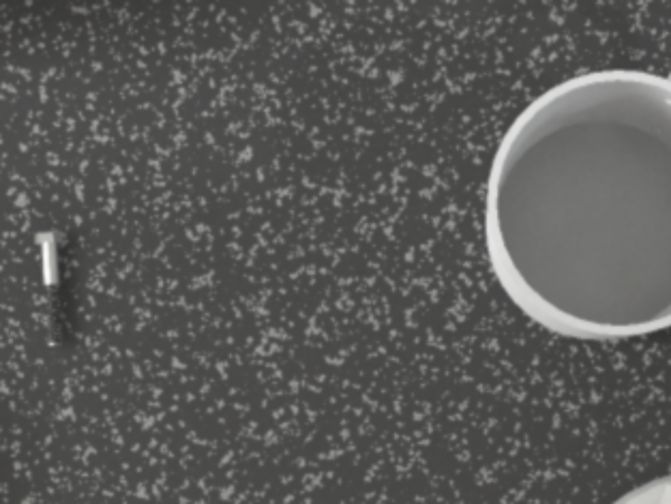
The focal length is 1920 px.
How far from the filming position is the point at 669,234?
2.471 feet

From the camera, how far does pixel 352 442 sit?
76.2cm

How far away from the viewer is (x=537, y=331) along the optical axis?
2.490 ft

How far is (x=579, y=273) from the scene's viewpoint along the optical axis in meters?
0.755

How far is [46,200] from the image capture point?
777 mm

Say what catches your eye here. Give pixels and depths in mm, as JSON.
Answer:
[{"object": "bolt", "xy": [50, 282], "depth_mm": 767}, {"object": "mug", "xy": [620, 200], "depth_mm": 756}]

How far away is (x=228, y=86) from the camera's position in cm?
77.4

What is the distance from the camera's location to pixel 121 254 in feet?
2.537

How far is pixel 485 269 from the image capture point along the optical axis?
0.762 meters
